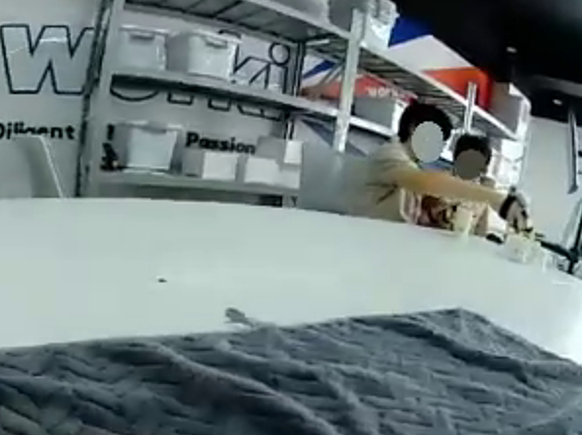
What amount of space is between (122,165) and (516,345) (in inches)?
92.14

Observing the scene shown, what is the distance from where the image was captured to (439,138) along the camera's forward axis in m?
1.906

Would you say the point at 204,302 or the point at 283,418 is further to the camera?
the point at 204,302

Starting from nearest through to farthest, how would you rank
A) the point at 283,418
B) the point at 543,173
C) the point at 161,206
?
the point at 283,418 → the point at 161,206 → the point at 543,173

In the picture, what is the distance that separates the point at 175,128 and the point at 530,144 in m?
4.943

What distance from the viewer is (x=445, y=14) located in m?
3.643

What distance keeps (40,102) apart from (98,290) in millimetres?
2614

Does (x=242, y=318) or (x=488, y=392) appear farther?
(x=242, y=318)

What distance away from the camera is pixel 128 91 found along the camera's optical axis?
2735 mm

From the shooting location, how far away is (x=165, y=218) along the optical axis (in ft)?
2.636

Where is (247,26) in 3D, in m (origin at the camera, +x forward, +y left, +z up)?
(3.064, 0.286, 1.551)

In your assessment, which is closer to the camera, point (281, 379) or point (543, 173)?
point (281, 379)

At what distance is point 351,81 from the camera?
283.3 cm

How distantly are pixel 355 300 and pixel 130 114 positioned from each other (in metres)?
2.708

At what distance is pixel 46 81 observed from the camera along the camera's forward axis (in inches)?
92.79

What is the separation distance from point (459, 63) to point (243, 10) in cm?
287.1

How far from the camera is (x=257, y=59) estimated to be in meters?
3.259

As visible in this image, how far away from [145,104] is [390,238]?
2.341m

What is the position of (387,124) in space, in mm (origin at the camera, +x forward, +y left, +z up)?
(3128, -747, 746)

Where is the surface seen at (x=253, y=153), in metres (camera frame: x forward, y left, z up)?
(3.400, 0.295, 0.531)

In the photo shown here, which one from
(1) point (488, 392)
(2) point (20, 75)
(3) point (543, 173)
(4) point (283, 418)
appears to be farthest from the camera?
(3) point (543, 173)

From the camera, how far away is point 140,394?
0.659 ft

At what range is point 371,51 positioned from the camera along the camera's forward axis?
9.508 feet
